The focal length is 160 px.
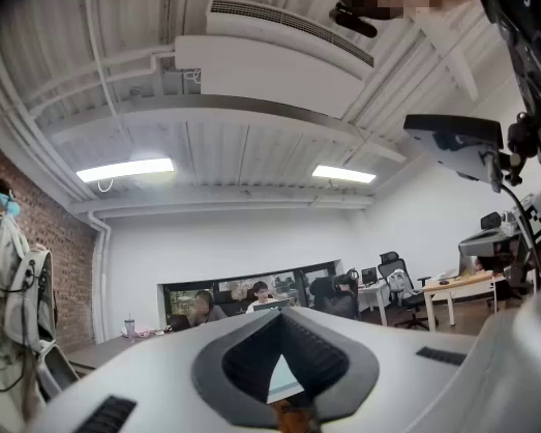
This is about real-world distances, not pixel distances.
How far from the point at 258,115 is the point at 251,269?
2.168m

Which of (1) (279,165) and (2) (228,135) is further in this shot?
(1) (279,165)

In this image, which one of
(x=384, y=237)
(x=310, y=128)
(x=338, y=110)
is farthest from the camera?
(x=384, y=237)

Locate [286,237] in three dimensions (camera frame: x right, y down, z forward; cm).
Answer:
(29.3, 39.6, 289.0)

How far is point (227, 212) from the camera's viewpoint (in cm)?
274.9

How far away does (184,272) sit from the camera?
2.129 metres

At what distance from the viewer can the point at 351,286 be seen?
5.341ft

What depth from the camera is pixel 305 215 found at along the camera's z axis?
3.207m

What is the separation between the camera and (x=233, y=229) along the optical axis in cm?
266.4

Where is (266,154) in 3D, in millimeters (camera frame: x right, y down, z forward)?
(-57, -893, 2200)

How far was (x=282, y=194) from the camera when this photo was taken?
2403 mm

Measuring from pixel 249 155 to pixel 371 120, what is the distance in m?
1.770

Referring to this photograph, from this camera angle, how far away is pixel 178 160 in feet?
6.249

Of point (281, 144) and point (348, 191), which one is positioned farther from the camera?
point (348, 191)

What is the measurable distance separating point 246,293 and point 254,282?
0.620 meters

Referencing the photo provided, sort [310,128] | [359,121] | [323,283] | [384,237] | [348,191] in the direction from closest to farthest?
1. [323,283]
2. [310,128]
3. [359,121]
4. [384,237]
5. [348,191]

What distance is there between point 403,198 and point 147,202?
4.115 m

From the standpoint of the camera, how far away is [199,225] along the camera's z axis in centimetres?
251.4

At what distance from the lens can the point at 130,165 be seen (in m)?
1.134

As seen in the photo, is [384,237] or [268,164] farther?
[384,237]

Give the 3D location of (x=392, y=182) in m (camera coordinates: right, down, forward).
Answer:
(2.346, -0.694, 2.574)

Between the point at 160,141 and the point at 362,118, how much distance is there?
253.6 cm

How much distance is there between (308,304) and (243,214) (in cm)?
210.8
